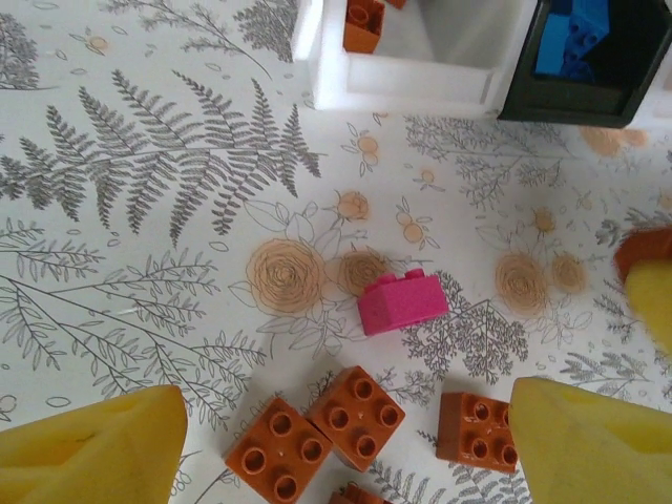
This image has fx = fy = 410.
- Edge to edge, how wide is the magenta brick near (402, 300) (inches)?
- 0.9in
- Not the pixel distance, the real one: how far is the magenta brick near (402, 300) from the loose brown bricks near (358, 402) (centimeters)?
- 4.9cm
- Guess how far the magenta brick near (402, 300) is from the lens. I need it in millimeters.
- 187mm
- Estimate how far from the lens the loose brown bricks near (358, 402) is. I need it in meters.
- 0.176m
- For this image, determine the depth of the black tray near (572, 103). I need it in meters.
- 0.271m
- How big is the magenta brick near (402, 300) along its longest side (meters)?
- 0.042m
